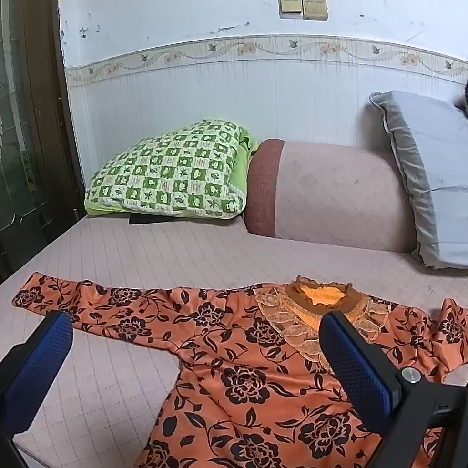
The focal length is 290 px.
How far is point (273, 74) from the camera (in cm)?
92.1
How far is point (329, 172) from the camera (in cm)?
77.0
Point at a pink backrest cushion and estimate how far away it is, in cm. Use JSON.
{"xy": [322, 192], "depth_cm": 76.1}
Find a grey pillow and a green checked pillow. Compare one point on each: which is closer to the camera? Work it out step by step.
Grey pillow: pixel (442, 182), depth ≈ 54.2 cm
Green checked pillow: pixel (170, 173), depth ≈ 85.5 cm
Depths: 54.2 < 85.5
Answer: grey pillow
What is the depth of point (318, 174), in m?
0.780
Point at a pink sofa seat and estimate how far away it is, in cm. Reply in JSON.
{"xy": [109, 376], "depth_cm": 43.0}
